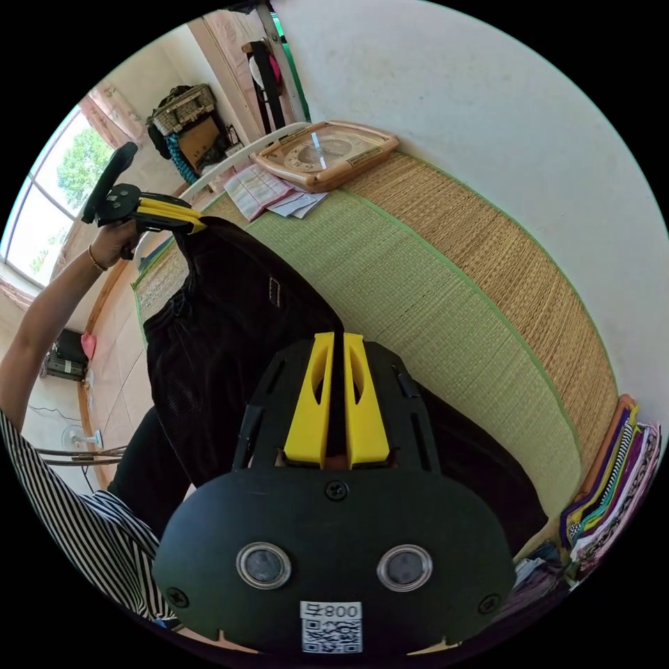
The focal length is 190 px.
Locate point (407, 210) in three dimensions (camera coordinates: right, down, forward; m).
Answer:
(0.184, -0.317, 0.396)

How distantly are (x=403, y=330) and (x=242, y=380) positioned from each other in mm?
311

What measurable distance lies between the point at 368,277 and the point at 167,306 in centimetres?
51.9

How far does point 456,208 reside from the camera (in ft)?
1.231

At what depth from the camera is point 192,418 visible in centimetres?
34.6

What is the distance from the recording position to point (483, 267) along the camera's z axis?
334 millimetres

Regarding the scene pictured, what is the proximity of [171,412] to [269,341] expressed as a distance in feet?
1.038

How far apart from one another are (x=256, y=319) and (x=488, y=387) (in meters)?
0.465

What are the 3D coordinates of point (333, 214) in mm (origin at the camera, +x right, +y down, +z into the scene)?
(3, -311, 427)

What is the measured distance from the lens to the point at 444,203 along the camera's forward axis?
38.4 cm

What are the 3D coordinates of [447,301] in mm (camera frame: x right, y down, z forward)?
(220, -75, 333)

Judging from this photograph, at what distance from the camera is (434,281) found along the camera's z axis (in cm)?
34.6

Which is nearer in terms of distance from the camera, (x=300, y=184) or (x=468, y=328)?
(x=468, y=328)

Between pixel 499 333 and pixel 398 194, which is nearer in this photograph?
pixel 499 333

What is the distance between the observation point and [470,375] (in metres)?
0.296

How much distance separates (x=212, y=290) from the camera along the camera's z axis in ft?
1.316

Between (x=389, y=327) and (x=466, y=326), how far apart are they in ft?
0.495

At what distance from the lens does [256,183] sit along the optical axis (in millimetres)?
495

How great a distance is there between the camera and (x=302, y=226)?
0.434 meters

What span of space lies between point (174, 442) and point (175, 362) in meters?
0.196
